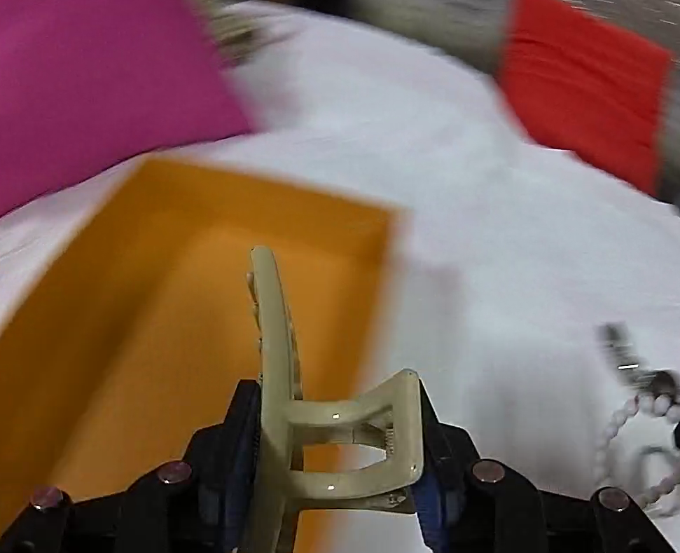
As far as I can tell, the open orange box near x=158, y=362 is 9.5 inches from the camera.
The distance separating point x=510, y=272 and point x=501, y=387 is roughly 4.9 inches.
Taking depth into account, point x=338, y=351 and the open orange box near x=158, y=362 are 4.4 inches apart.
Point x=235, y=223 appears at a camera distance of 12.8 inches.
Measured from the camera, point x=510, y=272 sits behind point x=552, y=388 by 3.2 inches.
The vector from point x=392, y=153 to point x=552, y=388 has a length of 12.9 inches.
